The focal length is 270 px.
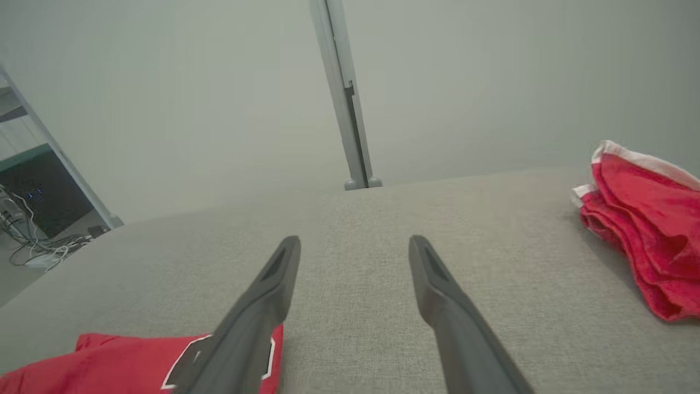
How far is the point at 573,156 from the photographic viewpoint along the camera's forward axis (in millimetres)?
676

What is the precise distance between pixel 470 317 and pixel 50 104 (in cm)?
129.0

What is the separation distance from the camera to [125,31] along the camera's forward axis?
0.662 m

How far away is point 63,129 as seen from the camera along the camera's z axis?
0.857 metres

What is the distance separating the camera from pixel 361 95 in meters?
0.677

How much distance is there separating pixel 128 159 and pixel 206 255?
2.591 feet

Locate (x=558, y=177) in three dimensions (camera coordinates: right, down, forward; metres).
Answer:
(0.301, -0.060, 0.382)

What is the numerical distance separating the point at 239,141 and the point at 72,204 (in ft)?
6.615

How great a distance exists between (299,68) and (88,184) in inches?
37.29

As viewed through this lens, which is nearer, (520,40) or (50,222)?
(520,40)

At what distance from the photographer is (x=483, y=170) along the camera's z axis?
0.735 metres

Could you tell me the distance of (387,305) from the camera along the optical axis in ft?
0.798

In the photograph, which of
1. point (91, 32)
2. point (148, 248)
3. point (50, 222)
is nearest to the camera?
point (148, 248)

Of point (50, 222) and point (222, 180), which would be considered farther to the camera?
point (50, 222)

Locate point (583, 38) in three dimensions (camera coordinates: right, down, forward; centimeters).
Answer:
(49.0, -37.9, 53.7)

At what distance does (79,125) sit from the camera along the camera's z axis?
0.840 meters

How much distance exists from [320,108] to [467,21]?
381mm

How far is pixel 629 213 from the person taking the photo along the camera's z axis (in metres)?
0.218

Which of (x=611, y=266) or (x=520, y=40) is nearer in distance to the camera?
(x=611, y=266)

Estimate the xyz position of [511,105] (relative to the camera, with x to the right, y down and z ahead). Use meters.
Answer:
(0.385, -0.270, 0.634)

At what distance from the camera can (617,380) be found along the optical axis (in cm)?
16.4

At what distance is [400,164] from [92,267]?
2.302 ft

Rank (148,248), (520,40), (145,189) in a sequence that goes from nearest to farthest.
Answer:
(148,248)
(520,40)
(145,189)
